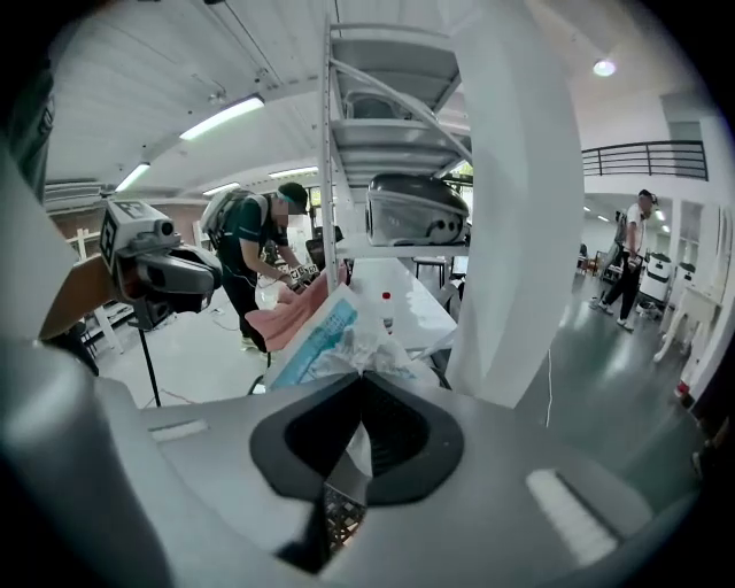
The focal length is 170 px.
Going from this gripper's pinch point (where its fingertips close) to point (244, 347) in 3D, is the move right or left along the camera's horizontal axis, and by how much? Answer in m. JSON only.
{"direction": "left", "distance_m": 1.502}

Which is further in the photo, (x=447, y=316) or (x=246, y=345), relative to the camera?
(x=246, y=345)

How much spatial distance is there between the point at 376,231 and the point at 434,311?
0.660m

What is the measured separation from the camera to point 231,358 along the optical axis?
170.3cm

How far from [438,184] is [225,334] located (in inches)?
115.36

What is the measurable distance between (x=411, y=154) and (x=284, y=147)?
3.797m

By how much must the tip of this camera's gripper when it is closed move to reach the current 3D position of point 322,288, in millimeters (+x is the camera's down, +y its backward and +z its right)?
(-67, -1045, -281)

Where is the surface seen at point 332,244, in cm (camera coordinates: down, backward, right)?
(-16.0, -57.8, -11.1)

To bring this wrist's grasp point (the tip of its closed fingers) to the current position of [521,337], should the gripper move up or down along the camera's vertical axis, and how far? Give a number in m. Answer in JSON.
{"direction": "down", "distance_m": 0.081}

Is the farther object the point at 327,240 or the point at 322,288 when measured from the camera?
the point at 322,288

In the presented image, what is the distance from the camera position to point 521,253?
0.320 metres

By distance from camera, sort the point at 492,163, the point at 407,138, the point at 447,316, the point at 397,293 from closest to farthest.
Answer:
the point at 492,163
the point at 407,138
the point at 447,316
the point at 397,293

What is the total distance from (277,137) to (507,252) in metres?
4.089

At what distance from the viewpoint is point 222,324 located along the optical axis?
7.496 feet

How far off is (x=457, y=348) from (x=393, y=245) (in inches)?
17.17

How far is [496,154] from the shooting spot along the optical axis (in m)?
0.284

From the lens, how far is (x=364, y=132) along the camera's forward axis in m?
0.493

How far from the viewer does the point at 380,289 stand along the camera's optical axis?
1394 mm

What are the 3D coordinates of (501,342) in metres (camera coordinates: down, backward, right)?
(0.146, -0.405, 0.383)

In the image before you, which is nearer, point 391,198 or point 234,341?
point 391,198

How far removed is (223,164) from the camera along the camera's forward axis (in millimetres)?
2886

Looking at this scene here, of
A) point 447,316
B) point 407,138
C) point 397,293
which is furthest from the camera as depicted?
point 397,293

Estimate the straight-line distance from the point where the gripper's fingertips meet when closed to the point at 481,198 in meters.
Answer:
0.508

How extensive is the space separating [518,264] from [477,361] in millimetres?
290

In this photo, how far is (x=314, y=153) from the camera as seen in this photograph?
3368 millimetres

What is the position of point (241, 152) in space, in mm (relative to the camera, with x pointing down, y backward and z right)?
(-2956, -2646, -2619)

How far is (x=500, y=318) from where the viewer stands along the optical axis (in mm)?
380
